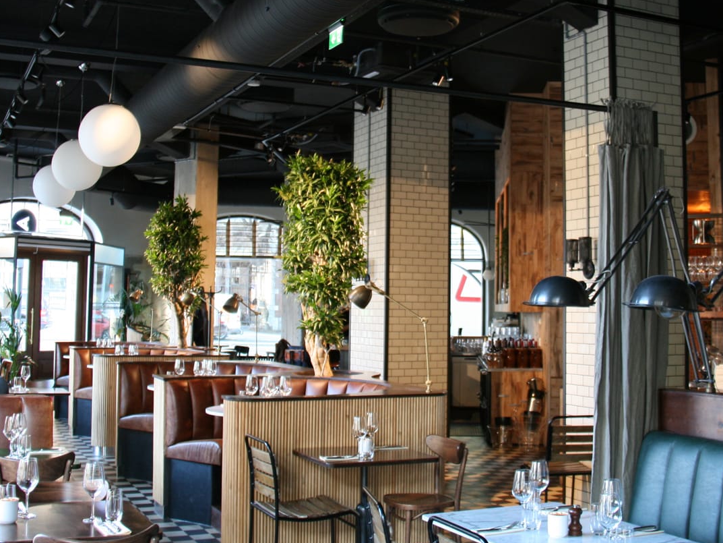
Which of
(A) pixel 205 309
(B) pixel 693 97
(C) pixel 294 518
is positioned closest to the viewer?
(C) pixel 294 518

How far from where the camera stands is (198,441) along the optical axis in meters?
7.87

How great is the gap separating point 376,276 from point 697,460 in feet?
18.1

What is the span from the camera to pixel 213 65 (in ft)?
20.0

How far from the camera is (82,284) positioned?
1804 centimetres

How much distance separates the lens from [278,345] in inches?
625

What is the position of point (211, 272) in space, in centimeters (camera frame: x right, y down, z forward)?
(-220, 1, 1427)

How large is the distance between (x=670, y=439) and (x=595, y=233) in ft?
7.10

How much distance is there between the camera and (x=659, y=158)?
6494 mm

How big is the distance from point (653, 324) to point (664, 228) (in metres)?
0.66

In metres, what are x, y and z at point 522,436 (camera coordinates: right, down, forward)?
(1.96, 2.00, 11.80)

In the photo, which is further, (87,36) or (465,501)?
(87,36)

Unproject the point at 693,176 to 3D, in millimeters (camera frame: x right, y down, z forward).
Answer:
(3815, -1089, 10901)

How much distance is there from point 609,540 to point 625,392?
215 centimetres

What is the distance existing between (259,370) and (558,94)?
16.5 ft

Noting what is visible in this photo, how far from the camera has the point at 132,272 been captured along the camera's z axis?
19.7 m

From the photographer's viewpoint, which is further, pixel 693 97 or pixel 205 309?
pixel 205 309

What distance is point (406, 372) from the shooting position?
10.4 metres

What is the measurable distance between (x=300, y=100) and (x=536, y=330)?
4.23 metres

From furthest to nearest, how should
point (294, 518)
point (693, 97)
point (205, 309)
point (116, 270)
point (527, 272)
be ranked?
point (116, 270) → point (205, 309) → point (527, 272) → point (693, 97) → point (294, 518)

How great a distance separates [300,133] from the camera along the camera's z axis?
14023 mm

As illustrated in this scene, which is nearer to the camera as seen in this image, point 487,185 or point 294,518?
point 294,518

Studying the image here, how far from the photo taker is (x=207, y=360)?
32.4ft
